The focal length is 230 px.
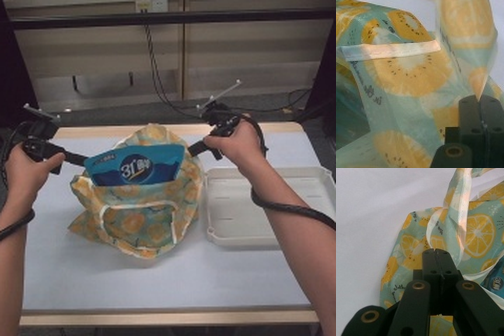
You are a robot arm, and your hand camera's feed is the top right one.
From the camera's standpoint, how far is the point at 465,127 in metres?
0.081

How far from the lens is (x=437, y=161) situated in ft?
0.214

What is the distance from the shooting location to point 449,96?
0.126 m

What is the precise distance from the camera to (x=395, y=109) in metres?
0.117

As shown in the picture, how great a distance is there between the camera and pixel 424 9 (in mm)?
351

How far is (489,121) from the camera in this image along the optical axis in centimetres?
8.4

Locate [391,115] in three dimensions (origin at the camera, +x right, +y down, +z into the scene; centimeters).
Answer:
(-1.4, 1.6, 11.6)

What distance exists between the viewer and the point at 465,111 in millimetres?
92

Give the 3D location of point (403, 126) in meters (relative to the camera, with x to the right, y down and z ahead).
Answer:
(-0.007, 0.021, 0.112)

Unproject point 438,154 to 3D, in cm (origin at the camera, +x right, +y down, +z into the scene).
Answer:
(0.6, 2.2, 6.8)

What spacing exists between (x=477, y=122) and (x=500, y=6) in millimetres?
267

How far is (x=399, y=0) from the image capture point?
376mm

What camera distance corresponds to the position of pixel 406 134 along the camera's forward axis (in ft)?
0.363
